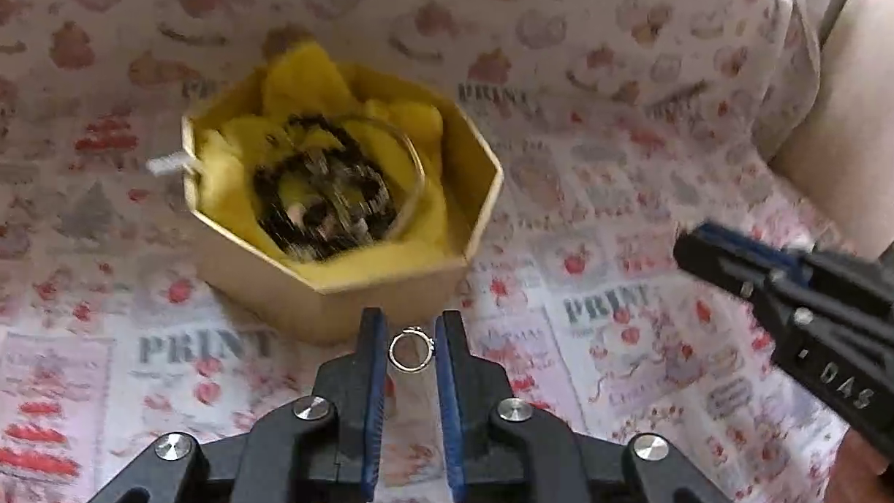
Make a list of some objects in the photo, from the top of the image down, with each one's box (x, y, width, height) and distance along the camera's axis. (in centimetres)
- yellow cloth: [197, 42, 256, 246], 19.2 cm
- gold octagonal box: [182, 64, 321, 280], 19.6 cm
- black beaded bracelet: [253, 116, 172, 146], 17.9 cm

